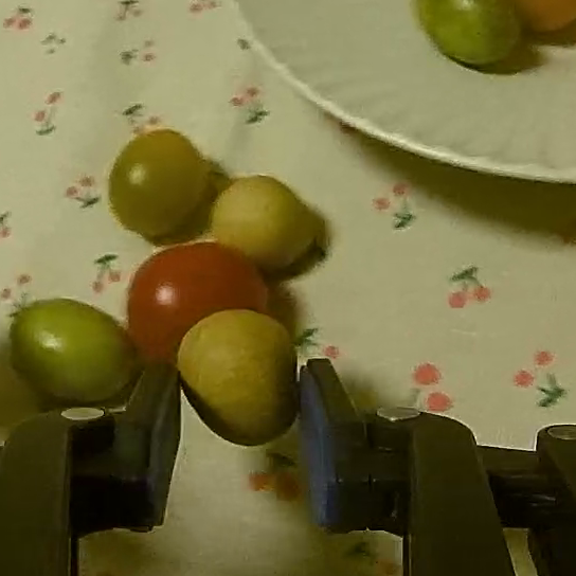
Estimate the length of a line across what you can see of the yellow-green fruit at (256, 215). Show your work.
Real size ≈ 2.8 cm
Edges: (221, 193), (308, 248)
Apparent size = √((308 - 221)² + (248 - 193)²) = 103 px
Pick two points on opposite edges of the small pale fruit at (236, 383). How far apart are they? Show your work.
Real size ≈ 2.3 cm
Edges: (234, 310), (239, 443)
Apparent size = √((239 - 234)² + (443 - 310)²) = 133 px
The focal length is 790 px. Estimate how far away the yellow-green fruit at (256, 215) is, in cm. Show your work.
Depth = focal length × real size / apparent size = 790 × 2.8 / 103 = 21.5 cm
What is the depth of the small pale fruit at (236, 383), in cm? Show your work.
Depth = focal length × real size / apparent size = 790 × 2.3 / 133 = 13.7 cm
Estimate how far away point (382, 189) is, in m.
0.23
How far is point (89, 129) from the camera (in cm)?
26.7
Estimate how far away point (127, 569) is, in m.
0.18
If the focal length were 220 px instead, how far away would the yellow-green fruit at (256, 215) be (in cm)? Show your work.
Depth = focal length × real size / apparent size = 220 × 2.8 / 103 = 6.0 cm
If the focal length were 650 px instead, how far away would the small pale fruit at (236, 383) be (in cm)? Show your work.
Depth = focal length × real size / apparent size = 650 × 2.3 / 133 = 11.2 cm
